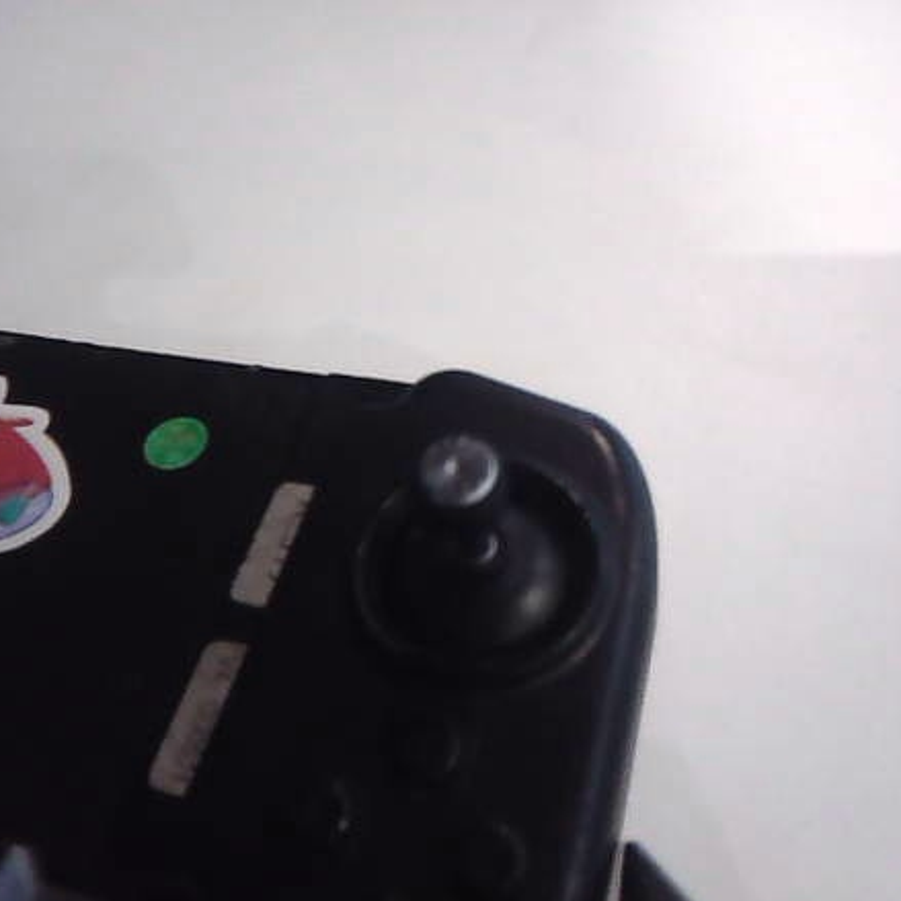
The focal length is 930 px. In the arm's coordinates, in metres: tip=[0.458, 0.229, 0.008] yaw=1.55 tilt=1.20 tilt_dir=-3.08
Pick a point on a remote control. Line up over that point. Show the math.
Remote control: at (278, 647)
Spot straight below the gripper: (325, 860)
Gap right in the image: about -0.010 m
Gap up in the image: about 0.028 m
Image right, in the arm's axes = (cos(yaw), sin(yaw)) = (cos(1.55), sin(1.55)) = (0.021, 1.000)
Image up, in the arm's axes = (-sin(yaw), cos(yaw)) = (-1.000, 0.021)
Move = gap right * image right + gap up * image up = -0.010 * (0.021, 1.000) + 0.028 * (-1.000, 0.021) = (-0.028, -0.009) m
New position = tip + move = (0.458, 0.229) + (-0.028, -0.009) = (0.430, 0.220) m
Length of the move = sqrt((-0.028)^2 + (-0.009)^2) = 0.029 m
Already lined up (within 0.02 m)? 0.029 >= 0.02, so no
